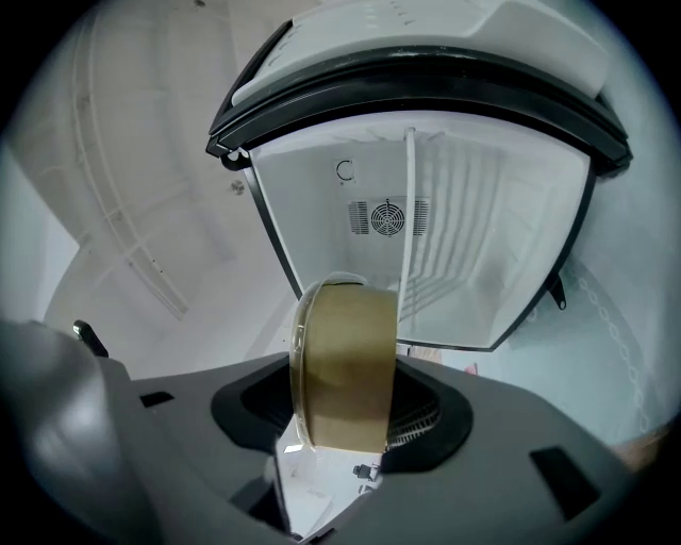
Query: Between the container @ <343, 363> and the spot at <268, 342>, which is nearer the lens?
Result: The container @ <343, 363>
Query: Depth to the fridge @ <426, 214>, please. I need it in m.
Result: About 0.334 m
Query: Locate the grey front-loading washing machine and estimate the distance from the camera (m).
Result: I can't find the grey front-loading washing machine in this picture.
